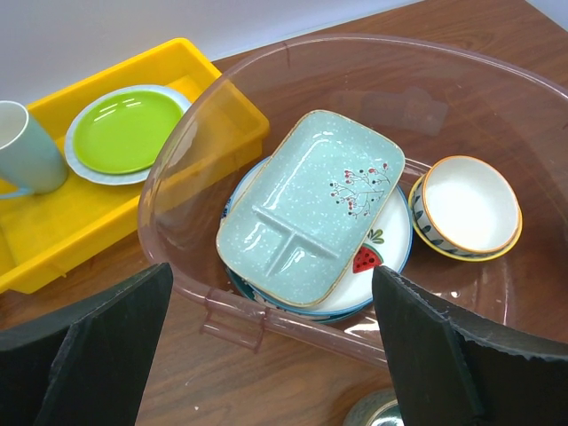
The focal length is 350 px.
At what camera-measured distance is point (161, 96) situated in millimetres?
501

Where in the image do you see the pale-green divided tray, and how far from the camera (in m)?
[315,209], 0.386 m

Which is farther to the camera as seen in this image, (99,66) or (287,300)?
(99,66)

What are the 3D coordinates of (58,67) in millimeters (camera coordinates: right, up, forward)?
(-365, 233, 539)

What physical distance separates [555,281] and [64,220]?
61.8 cm

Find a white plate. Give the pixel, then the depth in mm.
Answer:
[377, 257], 374 mm

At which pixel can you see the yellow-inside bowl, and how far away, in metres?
(469, 206), 0.381 metres

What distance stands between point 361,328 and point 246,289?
0.442 ft

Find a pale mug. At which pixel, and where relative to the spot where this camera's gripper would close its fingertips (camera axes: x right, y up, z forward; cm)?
(27,146), offset (-30.3, 10.6, 25.6)

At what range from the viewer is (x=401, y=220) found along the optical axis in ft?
1.264

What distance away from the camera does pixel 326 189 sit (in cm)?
39.4

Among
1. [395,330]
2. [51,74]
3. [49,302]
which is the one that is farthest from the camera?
[51,74]

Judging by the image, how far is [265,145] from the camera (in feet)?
1.562

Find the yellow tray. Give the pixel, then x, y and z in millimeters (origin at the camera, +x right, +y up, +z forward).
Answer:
(53,257), at (-258, -46, 374)

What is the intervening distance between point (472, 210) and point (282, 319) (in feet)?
0.863

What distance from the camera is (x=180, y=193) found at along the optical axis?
1.114 feet

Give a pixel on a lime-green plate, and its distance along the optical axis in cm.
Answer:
(124, 129), 48.0 cm

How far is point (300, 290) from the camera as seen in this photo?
0.346m

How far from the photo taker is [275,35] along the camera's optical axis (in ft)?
2.100

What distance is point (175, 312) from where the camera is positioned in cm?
39.5

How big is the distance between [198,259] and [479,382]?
39.0 cm

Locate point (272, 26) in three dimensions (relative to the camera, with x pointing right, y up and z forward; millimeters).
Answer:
(-31, 346, 627)

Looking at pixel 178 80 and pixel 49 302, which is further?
pixel 178 80
